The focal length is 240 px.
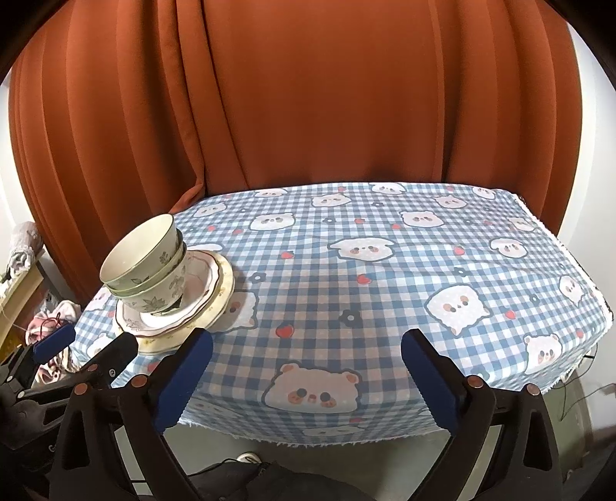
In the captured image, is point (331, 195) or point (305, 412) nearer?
point (305, 412)

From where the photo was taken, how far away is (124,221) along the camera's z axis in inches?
26.77

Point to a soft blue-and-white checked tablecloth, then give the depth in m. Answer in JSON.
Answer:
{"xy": [385, 278], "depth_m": 0.346}

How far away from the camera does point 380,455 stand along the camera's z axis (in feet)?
2.148

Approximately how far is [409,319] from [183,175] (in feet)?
2.606

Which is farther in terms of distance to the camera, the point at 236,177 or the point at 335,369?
the point at 236,177

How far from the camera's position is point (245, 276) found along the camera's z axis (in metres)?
0.382

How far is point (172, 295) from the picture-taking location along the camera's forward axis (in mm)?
257

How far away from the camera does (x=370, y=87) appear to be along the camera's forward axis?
1.544ft

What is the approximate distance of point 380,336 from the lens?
0.269 m

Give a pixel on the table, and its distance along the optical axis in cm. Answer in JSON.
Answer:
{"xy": [347, 424], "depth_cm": 23.6}

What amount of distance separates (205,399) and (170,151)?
0.741 metres

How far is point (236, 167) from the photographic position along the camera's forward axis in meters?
0.637

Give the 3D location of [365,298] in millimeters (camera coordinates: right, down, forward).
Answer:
(82, 48, 321)

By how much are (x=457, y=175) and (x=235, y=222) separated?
2.217 ft

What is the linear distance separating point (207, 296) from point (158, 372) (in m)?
0.213

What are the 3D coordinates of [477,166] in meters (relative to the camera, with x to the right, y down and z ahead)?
(0.550, -0.315, 0.568)

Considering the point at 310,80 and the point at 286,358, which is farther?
the point at 310,80

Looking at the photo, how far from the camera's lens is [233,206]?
2.029 ft
